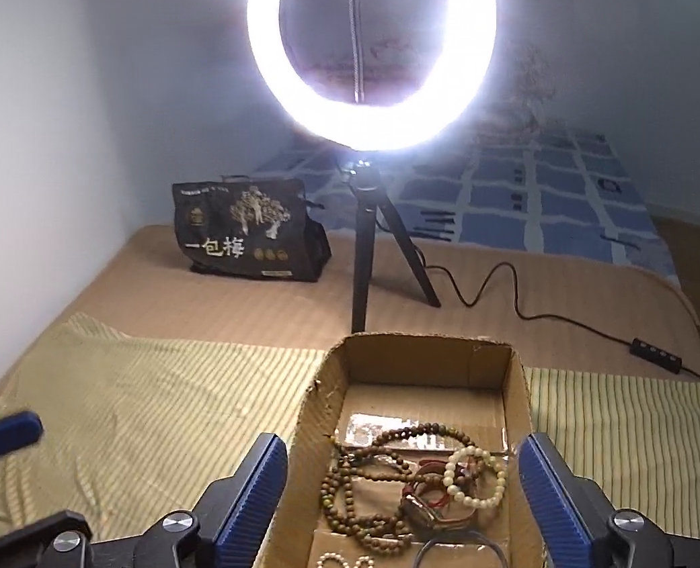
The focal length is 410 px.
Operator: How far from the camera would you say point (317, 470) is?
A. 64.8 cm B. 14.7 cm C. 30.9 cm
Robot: C
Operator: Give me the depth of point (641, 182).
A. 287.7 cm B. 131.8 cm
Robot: B
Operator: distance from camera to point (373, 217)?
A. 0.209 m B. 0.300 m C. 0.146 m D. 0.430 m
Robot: D
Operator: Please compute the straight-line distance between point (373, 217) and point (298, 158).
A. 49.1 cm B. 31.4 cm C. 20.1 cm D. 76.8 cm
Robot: D
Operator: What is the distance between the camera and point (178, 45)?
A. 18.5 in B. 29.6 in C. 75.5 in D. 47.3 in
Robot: B
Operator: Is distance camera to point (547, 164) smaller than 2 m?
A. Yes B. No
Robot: A
